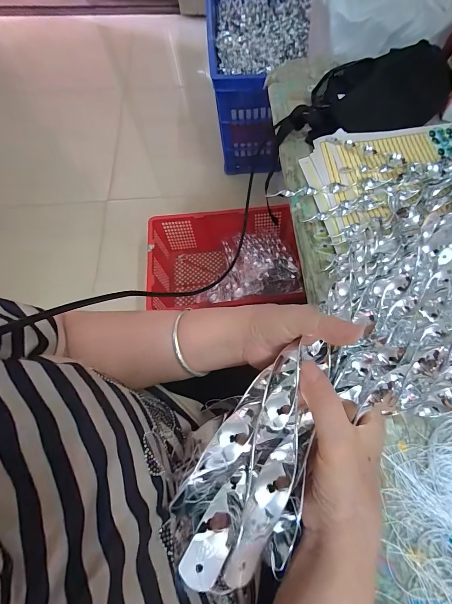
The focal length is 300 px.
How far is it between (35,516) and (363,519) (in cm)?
17.9

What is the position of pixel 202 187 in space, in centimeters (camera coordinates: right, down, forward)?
(-8.8, -54.8, 143.6)

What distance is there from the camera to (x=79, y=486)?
0.18 meters

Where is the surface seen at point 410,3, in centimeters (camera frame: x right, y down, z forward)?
(40.2, -64.4, 57.3)

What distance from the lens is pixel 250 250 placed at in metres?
1.01

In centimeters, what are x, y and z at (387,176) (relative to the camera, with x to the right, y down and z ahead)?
(27.4, -21.1, 46.1)

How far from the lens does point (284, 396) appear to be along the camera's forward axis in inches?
8.79

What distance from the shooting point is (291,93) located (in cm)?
57.3

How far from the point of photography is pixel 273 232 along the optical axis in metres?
1.07

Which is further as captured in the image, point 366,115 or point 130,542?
point 366,115

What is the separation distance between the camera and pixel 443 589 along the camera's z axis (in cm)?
26.2

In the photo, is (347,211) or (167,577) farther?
(347,211)

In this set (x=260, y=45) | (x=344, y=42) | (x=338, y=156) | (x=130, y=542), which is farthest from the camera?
(x=260, y=45)

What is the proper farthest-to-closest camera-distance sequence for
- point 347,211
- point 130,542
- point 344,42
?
point 344,42 → point 347,211 → point 130,542

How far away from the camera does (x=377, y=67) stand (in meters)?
0.50

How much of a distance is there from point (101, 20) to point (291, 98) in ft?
7.83

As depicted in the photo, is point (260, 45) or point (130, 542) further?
point (260, 45)

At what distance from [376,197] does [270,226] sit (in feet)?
2.25

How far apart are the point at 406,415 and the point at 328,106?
51.1 centimetres

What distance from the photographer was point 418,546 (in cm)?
27.9

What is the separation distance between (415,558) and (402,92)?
684mm

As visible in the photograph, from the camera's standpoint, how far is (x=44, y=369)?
0.21 meters

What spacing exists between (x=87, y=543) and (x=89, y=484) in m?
0.03
